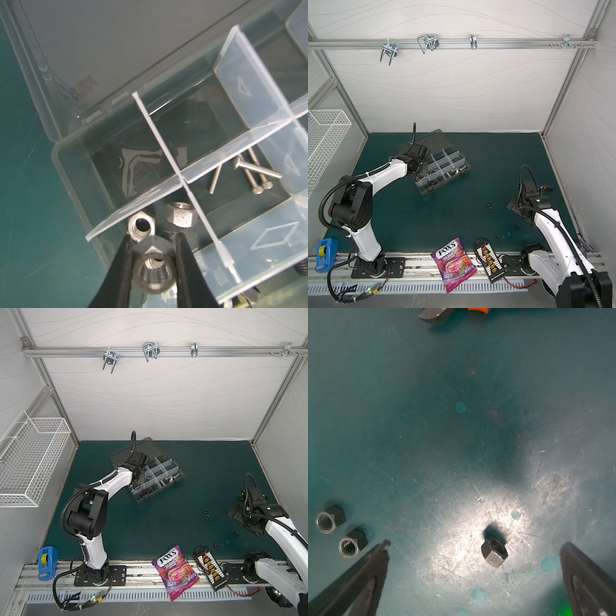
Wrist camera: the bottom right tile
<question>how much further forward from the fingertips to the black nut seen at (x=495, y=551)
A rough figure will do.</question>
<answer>4 cm.</answer>
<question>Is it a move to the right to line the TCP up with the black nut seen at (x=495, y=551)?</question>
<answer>Yes.</answer>
